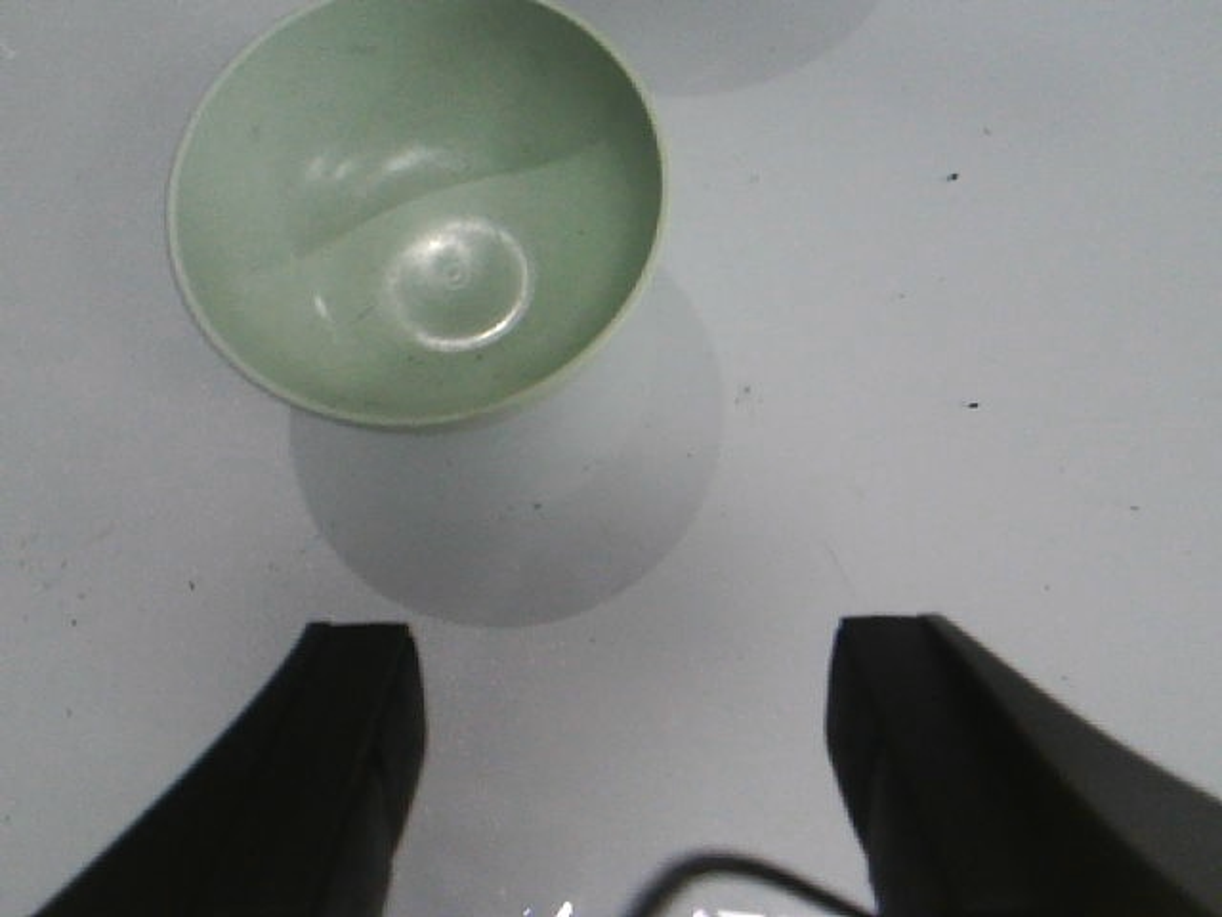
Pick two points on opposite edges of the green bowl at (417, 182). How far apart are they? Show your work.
True size ≈ 13.6 cm
Edges: (168, 213), (661, 213)
Size in pixels = 661 − 168 = 493 px
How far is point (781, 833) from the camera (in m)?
0.27
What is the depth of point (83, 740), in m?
0.27
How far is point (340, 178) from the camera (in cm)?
32.0
